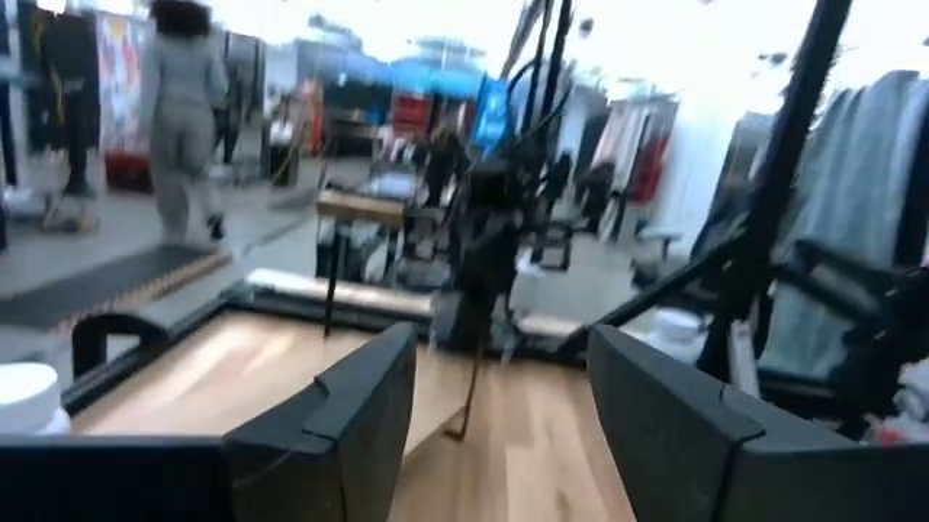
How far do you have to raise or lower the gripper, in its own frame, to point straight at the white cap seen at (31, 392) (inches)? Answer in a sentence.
The TCP, moving up or down in the gripper frame to center on the white cap seen at (31, 392), needs to go 3.8 inches down.

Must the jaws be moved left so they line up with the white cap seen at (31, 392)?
yes

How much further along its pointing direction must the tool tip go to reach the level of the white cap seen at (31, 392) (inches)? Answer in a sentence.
Projected onto the approach axis, the distance from the fingertips to the white cap seen at (31, 392) comes to 4.7 inches.

